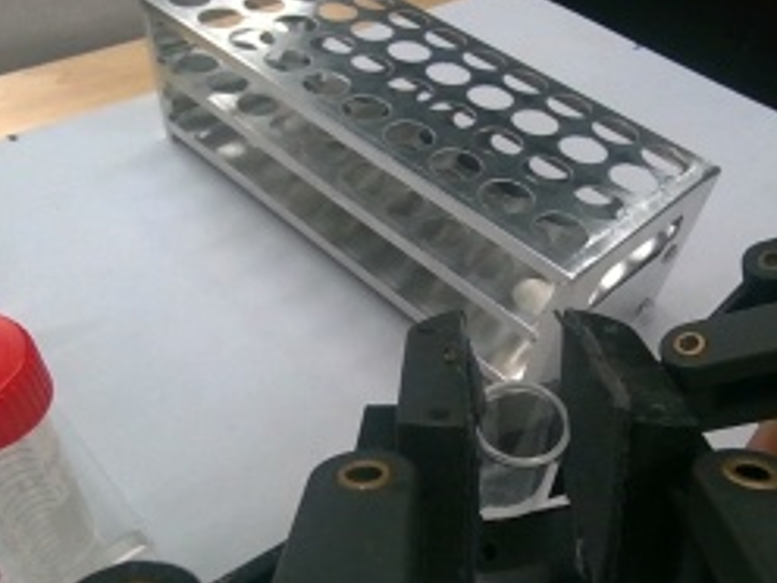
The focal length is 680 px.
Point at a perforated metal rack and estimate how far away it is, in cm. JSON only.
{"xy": [505, 205], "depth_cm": 22.8}
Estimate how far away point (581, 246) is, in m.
0.219
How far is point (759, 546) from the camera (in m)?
0.060
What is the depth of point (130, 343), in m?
0.263
